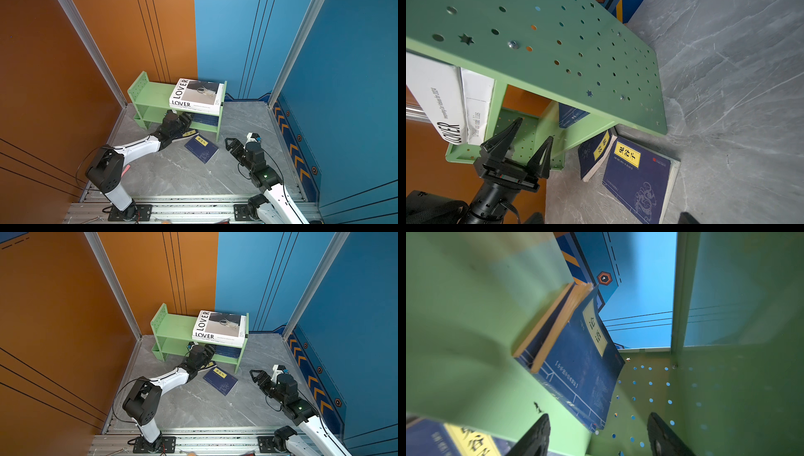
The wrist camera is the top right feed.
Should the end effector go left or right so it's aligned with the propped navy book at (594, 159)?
left

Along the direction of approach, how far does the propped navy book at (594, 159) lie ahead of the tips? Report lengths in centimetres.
32.3 cm

